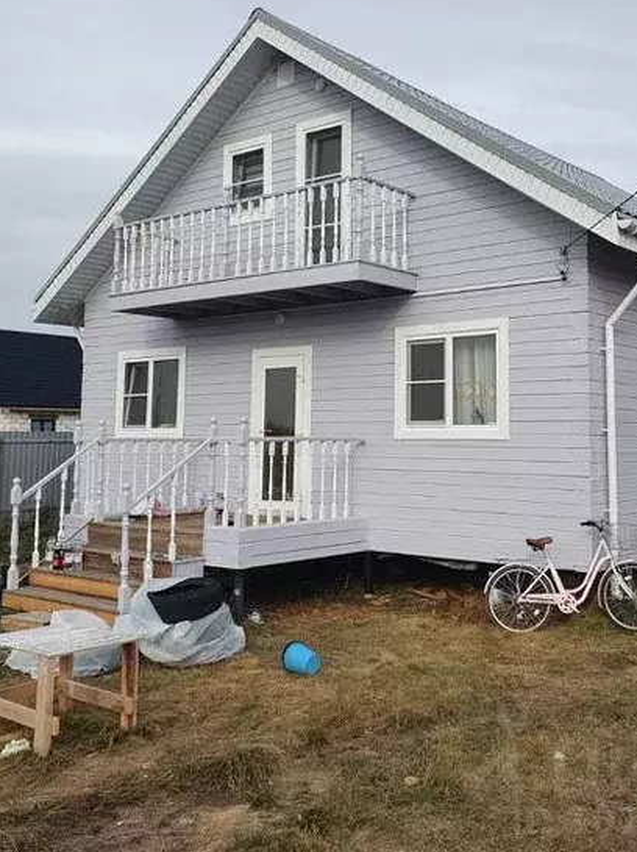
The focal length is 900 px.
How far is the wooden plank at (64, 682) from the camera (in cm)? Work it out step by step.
Edge pixels: (66, 656), (63, 715)
Real size ≈ 39.8 cm
Apparent size = √((66 - 63)² + (715 - 656)²) = 59 px
Distance from the camera = focal length × real size / apparent size = 900 × 39.8 / 59 = 607.1 cm
